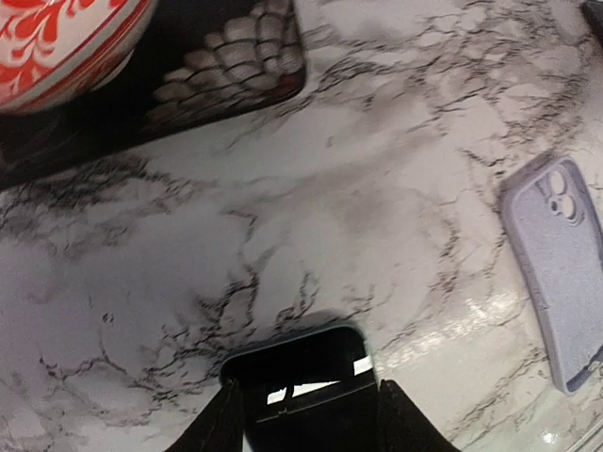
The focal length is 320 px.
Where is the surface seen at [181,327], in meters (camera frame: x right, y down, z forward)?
(-0.061, 0.046, 0.141)

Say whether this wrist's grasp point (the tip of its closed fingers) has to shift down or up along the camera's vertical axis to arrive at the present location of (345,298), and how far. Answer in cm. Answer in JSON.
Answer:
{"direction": "up", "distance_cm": 2.2}

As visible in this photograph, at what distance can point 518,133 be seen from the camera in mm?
159

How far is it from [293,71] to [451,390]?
0.179m

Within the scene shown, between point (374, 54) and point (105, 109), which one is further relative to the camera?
point (374, 54)

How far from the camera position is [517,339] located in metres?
0.153

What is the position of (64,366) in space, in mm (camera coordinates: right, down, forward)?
(-139, 77, 134)

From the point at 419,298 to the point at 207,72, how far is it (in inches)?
5.96

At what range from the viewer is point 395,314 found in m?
0.148

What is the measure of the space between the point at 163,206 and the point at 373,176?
0.103 metres

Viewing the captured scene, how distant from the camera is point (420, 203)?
15.1cm

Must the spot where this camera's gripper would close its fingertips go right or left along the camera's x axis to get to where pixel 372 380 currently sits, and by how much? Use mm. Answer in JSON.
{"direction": "right", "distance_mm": 30}

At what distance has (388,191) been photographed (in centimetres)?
15.0

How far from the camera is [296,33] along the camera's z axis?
0.124 metres

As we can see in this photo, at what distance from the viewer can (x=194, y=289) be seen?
0.142 metres

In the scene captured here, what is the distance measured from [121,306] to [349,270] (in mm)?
115

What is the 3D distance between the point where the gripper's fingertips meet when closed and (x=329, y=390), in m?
0.047

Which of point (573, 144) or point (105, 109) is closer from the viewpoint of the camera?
point (105, 109)

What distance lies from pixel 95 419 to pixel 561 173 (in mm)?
325

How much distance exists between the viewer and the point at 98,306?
137mm

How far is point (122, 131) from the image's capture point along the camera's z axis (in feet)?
0.407

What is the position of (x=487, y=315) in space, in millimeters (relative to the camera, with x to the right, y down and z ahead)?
(99, 46, 152)

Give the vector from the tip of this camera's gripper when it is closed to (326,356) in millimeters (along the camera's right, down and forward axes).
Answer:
(8, 2, 42)

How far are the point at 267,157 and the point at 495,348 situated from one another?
162 millimetres
